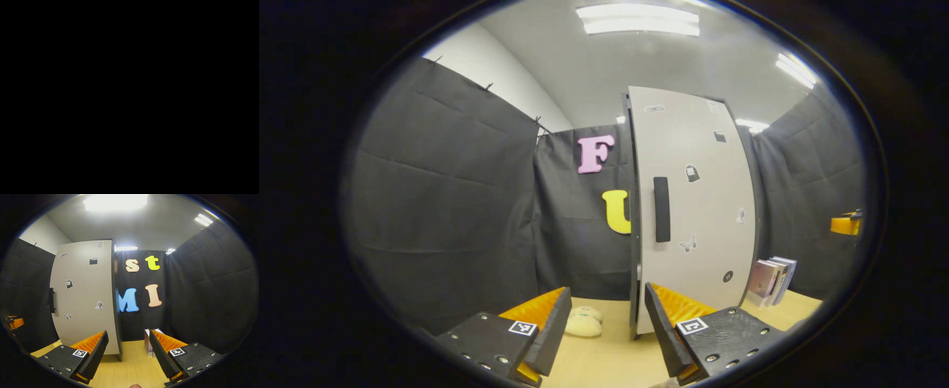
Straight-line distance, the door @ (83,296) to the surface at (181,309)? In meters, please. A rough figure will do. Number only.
0.91
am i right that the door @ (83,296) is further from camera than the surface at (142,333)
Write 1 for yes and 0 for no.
0
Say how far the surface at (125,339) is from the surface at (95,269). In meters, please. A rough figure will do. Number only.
0.90
